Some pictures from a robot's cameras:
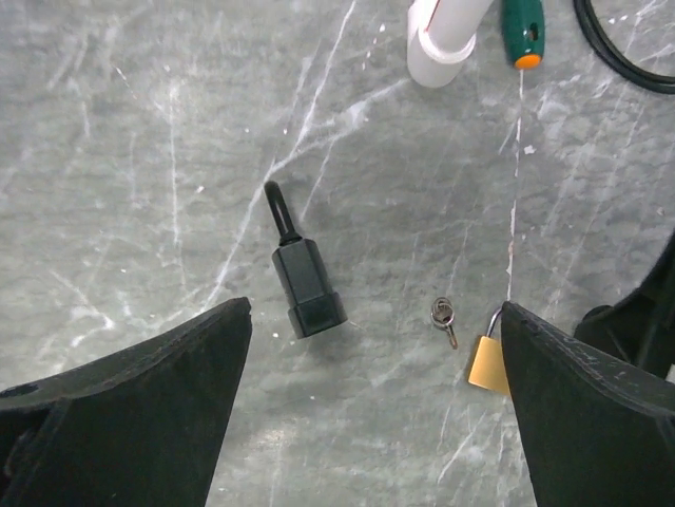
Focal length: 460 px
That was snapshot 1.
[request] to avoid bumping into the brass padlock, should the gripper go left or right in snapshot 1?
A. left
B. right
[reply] A. left
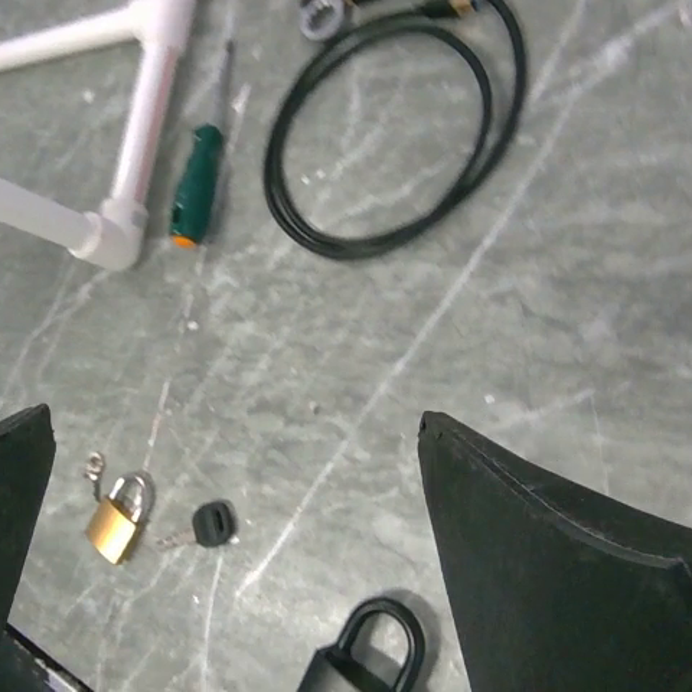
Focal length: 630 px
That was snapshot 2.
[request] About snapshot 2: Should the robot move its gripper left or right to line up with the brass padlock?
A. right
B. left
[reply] B. left
